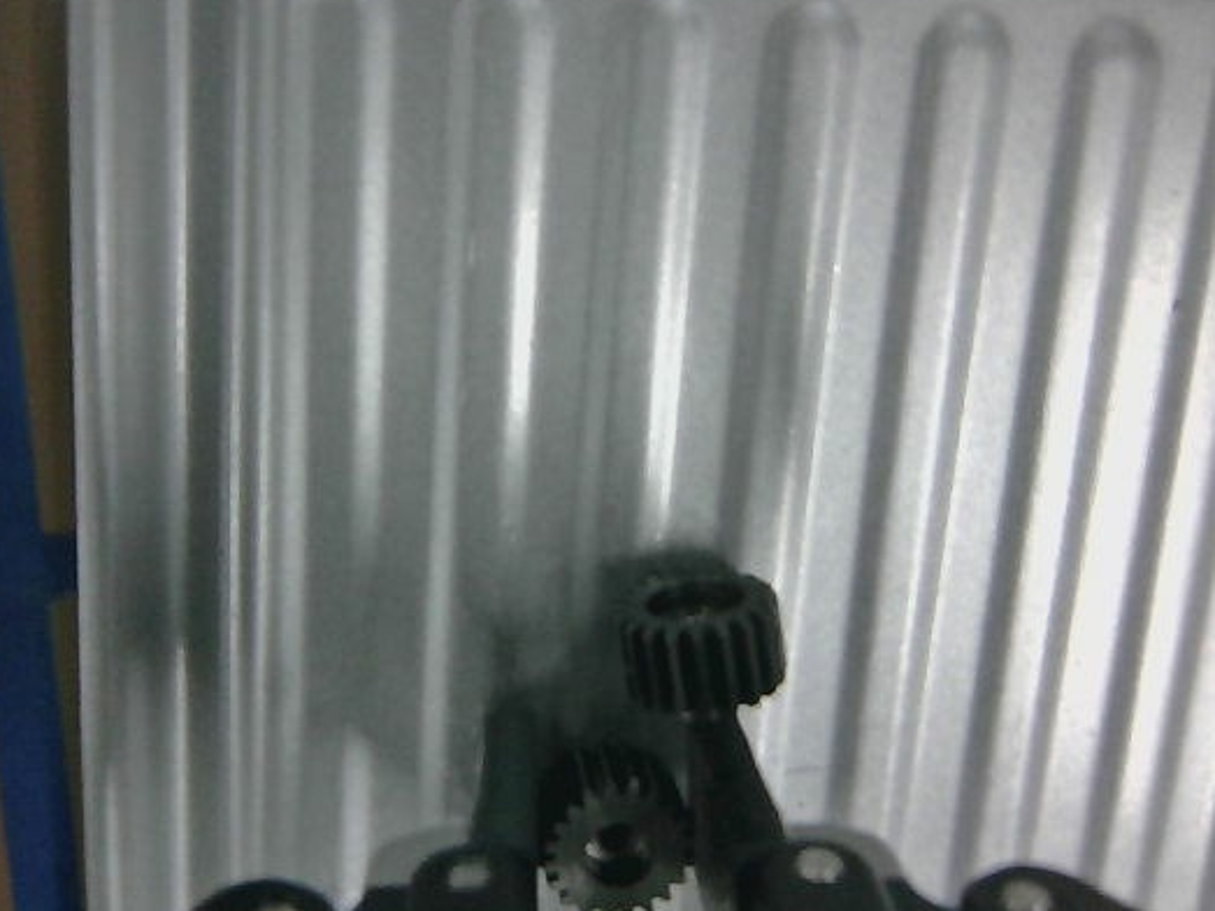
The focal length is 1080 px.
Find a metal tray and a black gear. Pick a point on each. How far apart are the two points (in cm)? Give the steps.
Metal tray: at (561, 205), depth ≈ 14.7 cm
Black gear: at (612, 805), depth ≈ 14.1 cm
Difference across the image ≈ 8.0 cm
Depth difference = 14.7 − 14.1 = 0.6 cm
Straight-line distance = √(difference across the image² + depth difference²) = √(8.0² + 0.6²) = 8.0 cm
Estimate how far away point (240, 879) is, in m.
0.163
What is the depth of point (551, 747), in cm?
16.1
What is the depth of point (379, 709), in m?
0.160
